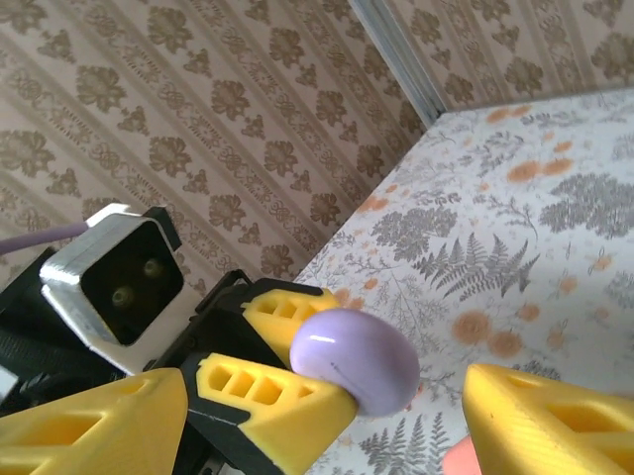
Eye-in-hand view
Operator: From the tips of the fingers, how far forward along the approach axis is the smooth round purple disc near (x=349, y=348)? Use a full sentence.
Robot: The forward distance from the fingertips along the approach axis to the smooth round purple disc near (x=349, y=348) is 3.3 cm.
